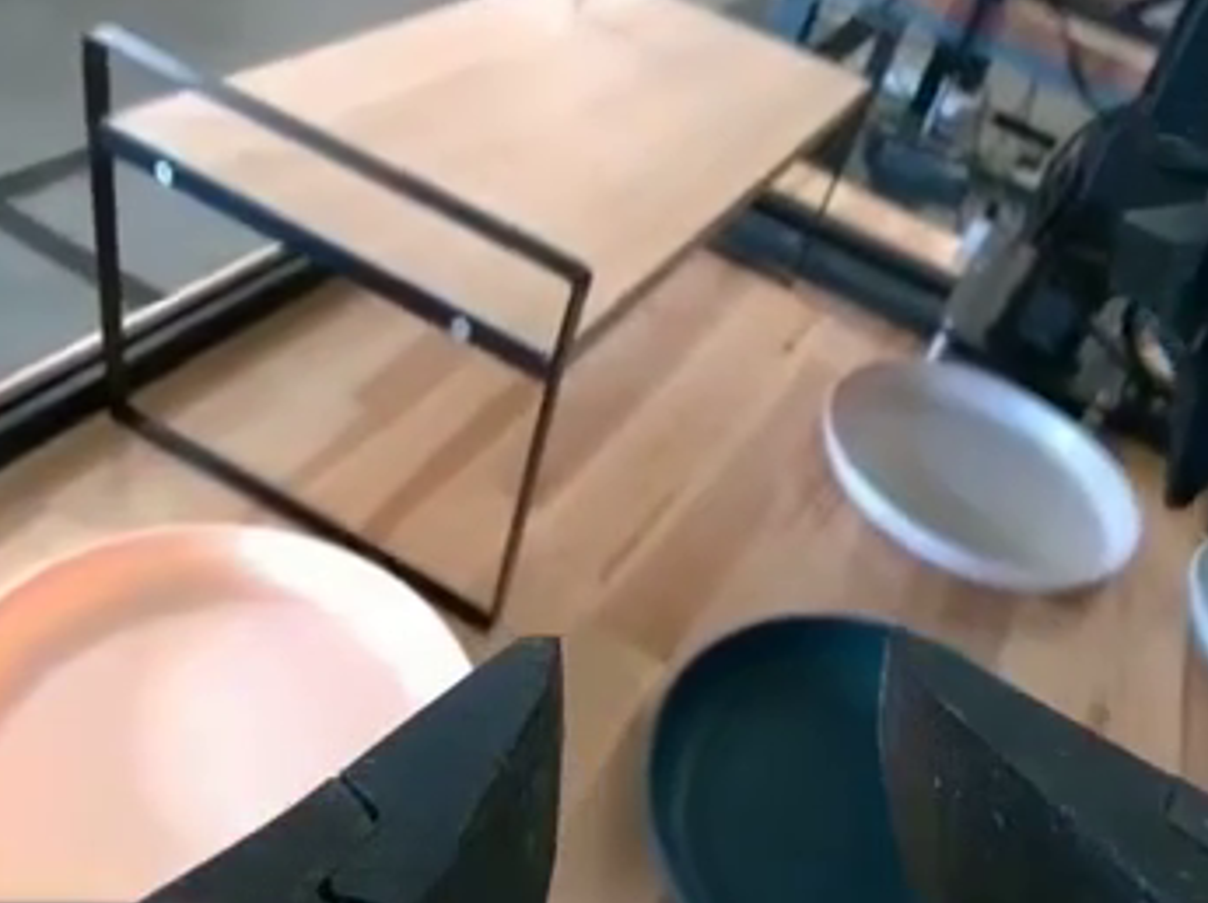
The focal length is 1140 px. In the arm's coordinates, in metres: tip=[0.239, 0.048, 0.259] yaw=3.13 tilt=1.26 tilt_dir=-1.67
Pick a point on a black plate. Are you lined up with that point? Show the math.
Black plate: at (772, 817)
Going straight down, the gripper lands: below the image
Error right in the image ≈ 0.111 m
Error up in the image ≈ 0.187 m
Image right, in the arm's axes = (cos(yaw), sin(yaw)) = (cos(3.13), sin(3.13)) = (-1.000, 0.012)
Image up, in the arm's axes = (-sin(yaw), cos(yaw)) = (-0.012, -1.000)
Move = error right * image right + error up * image up = 0.111 * (-1.000, 0.012) + 0.187 * (-0.012, -1.000) = (-0.113, -0.186) m
New position = tip + move = (0.239, 0.048) + (-0.113, -0.186) = (0.126, -0.138) m
Length of the move = sqrt((-0.113)^2 + (-0.186)^2) = 0.218 m
Lined up (within 0.02 m)? 0.218 >= 0.02, so no
